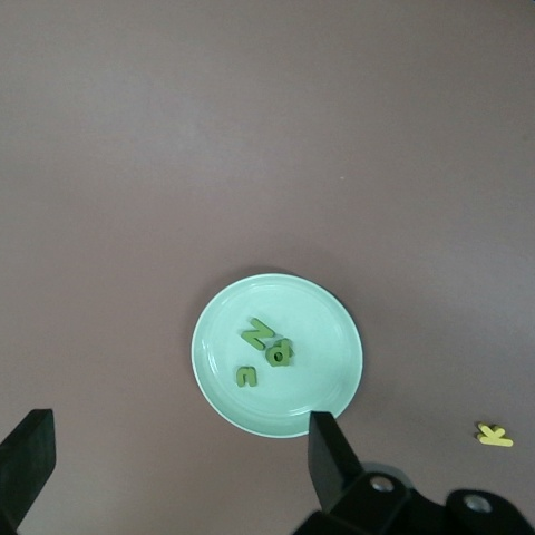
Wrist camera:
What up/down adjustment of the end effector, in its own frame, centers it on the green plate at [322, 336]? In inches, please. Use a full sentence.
For the arm to point straight at the green plate at [322, 336], its up/down shift in the gripper frame is 1.8 inches down.
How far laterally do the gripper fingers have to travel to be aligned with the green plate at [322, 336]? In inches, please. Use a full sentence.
The off-center distance of the green plate at [322, 336] from the gripper centerline is 5.7 inches right.
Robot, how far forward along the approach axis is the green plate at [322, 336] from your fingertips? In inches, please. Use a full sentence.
Along the tool axis, the green plate at [322, 336] sits beyond the tool tip by 13.7 inches.
